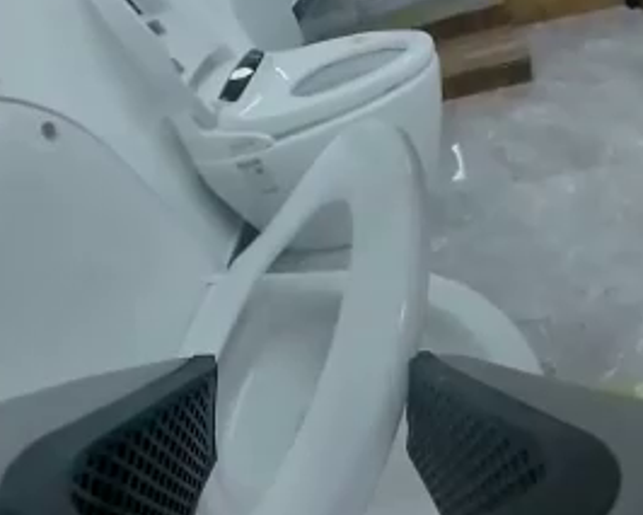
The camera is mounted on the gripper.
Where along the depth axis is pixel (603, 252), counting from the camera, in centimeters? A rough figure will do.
around 70 cm
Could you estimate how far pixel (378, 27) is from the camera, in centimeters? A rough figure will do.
around 151 cm
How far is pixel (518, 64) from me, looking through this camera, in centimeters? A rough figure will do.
around 108 cm
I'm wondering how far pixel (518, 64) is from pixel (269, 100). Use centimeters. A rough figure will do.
around 95 cm
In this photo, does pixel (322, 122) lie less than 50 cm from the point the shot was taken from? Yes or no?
no
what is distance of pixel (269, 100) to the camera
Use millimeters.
around 740 mm
